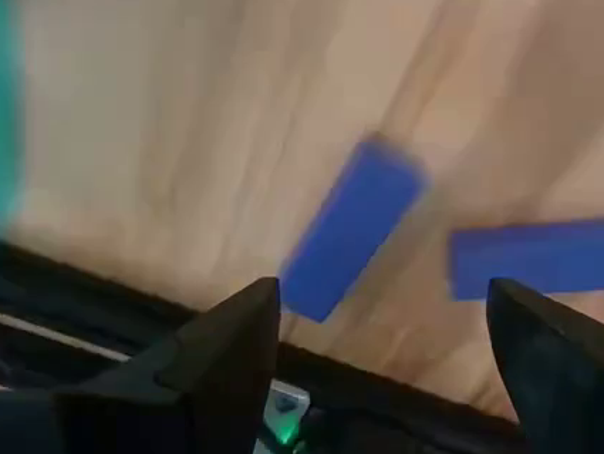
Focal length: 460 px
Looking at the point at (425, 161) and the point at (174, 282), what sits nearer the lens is the point at (425, 161).
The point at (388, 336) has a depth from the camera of two hundred eleven millimetres.
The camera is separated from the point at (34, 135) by one hundred eighty millimetres.
